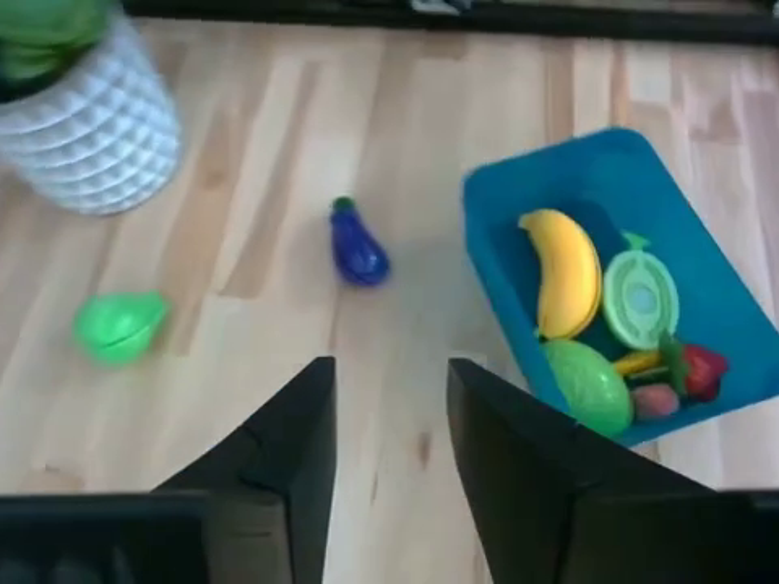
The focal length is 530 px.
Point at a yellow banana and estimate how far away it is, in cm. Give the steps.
Position in the image: (563, 271)
Edges: (553, 210), (576, 334)
Size in pixels = sqrt((576 - 553)^2 + (334 - 210)^2) = 126 px
Actual size ≈ 8.6 cm
Depth = focal length * actual size / size in pixels = 530 * 8.6 / 126 = 36.2 cm
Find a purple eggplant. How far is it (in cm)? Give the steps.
Position in the image: (357, 244)
Edges: (330, 212), (376, 284)
Size in pixels = sqrt((376 - 330)^2 + (284 - 212)^2) = 85 px
Actual size ≈ 6.3 cm
Depth = focal length * actual size / size in pixels = 530 * 6.3 / 85 = 39.3 cm
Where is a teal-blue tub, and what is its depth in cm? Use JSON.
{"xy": [747, 331], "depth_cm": 29.9}
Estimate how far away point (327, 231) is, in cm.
40.7
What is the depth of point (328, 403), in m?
0.086
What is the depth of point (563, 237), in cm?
35.4
